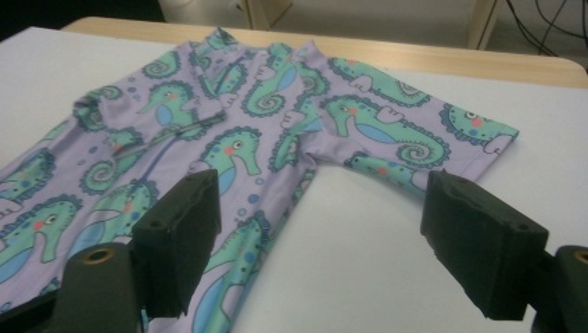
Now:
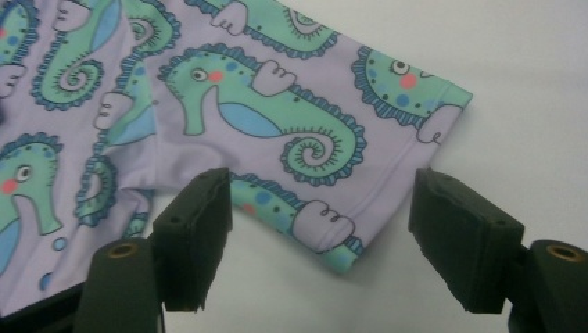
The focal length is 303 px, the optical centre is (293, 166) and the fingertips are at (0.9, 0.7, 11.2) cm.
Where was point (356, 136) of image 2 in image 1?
[444, 147]
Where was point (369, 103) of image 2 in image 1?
[451, 132]
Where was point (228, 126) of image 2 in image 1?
[362, 135]
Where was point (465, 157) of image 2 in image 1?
[515, 166]
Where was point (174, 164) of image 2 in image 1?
[334, 146]
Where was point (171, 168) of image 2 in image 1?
[333, 148]
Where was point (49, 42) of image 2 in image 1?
[251, 84]
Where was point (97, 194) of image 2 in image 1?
[282, 159]
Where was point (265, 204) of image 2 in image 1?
[394, 167]
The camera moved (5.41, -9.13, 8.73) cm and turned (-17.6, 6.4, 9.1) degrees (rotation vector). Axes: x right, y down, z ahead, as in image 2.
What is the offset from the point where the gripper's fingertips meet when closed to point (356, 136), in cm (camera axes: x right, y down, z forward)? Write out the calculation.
Same point in image 1: (444, 147)
Lens distortion: small
With the camera's turn undone = (444, 147) rotated by (17.6, -6.4, -9.1) degrees = (401, 30)
Disparity in y = 30 - 136 = -106 px
Pixels from centre = 30 - 166 = -136 px
Depth = (focal length * move down - pixels from centre * move ahead) / disparity = (303 * (-9.13) - (-136) * 8.73) / (-106) = (-2766.39 - (-1187.28)) / (-106) = -1579.11 / (-106) = 14.9 cm
Right of the camera = (x - centre x) * depth / focal length = (356 - 293) * 14.9 / 303 = 3.1 cm
Down from the camera = (y - centre y) * depth / focal length = (136 - 166) * 14.9 / 303 = -1.5 cm
Offset = (right, down, depth) - fingertips = (3.1, -1.5, 14.9) - (0.9, 0.7, 11.2) = (2.2, -2.2, 3.7) cm
Is that point where the fingertips would close? no
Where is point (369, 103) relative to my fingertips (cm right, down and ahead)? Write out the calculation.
Same point in image 1: (451, 132)
Lens distortion: small
With the camera's turn undone = (451, 132) rotated by (17.6, -6.4, -9.1) degrees = (408, 12)
Disparity in y = 12 - 103 = -91 px
Pixels from centre = 12 - 166 = -154 px
Depth = (focal length * move down - pixels from centre * move ahead) / disparity = (303 * (-9.13) - (-154) * 8.73) / (-91) = (-2766.39 - (-1344.42)) / (-91) = -1421.97 / (-91) = 15.6 cm
Right of the camera = (x - centre x) * depth / focal length = (369 - 293) * 15.6 / 303 = 3.9 cm
Down from the camera = (y - centre y) * depth / focal length = (103 - 166) * 15.6 / 303 = -3.2 cm
Offset = (right, down, depth) - fingertips = (3.9, -3.2, 15.6) - (0.9, 0.7, 11.2) = (3.0, -3.9, 4.4) cm
Is that point where the fingertips would close? no
